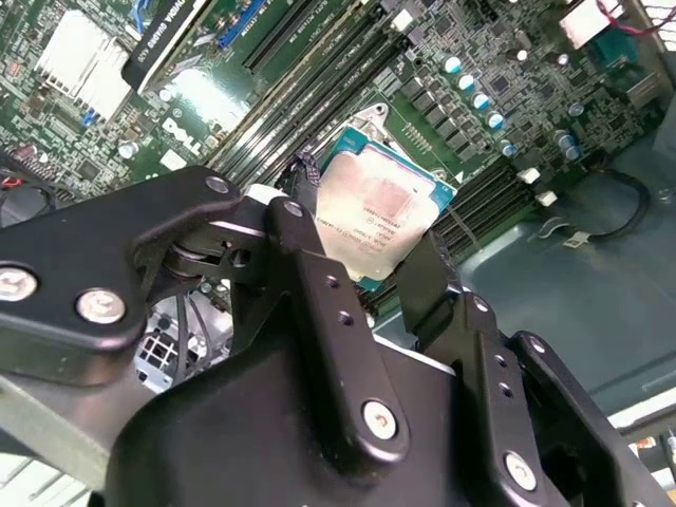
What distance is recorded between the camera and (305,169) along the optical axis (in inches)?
5.73

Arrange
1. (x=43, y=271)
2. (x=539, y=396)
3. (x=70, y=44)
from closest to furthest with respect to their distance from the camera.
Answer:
(x=43, y=271)
(x=539, y=396)
(x=70, y=44)

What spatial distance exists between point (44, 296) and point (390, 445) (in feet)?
0.181

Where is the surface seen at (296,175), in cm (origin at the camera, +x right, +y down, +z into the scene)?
(-1.4, -2.6, 14.5)

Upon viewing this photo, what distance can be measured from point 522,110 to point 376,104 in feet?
0.276

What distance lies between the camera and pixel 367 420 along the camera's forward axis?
0.208ft

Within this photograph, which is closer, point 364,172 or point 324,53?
point 364,172

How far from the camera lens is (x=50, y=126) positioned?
0.255 metres

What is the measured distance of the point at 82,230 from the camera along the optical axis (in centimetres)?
7.5

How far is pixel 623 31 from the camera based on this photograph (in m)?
0.189

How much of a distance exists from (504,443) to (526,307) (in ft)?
0.575

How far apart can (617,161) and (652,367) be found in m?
0.143

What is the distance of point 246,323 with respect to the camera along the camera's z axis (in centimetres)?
10.5

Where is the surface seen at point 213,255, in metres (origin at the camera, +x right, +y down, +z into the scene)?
(-0.031, 0.001, 0.107)

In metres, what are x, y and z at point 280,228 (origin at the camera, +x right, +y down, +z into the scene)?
(-0.014, -0.005, 0.106)

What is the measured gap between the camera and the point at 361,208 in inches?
5.80

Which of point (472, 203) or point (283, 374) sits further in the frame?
point (472, 203)

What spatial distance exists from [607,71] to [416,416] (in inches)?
9.32

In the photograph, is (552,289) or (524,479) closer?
(524,479)

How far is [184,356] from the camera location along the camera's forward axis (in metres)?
0.276

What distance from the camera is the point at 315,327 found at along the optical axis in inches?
3.04

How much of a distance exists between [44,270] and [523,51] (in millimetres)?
231

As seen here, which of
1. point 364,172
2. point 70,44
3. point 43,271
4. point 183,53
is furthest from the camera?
point 70,44
